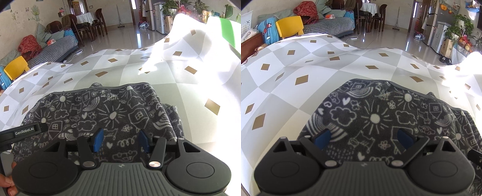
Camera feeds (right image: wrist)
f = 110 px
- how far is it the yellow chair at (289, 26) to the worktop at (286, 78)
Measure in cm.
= 65.6
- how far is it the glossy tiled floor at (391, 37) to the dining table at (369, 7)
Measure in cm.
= 89.3
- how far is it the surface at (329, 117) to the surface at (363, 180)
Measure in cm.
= 12.8
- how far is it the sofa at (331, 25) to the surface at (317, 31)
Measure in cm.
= 33.7
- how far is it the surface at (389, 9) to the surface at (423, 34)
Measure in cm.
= 180.5
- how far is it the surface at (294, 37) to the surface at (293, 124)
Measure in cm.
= 74.0
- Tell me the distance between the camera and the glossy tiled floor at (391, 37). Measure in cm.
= 219.3
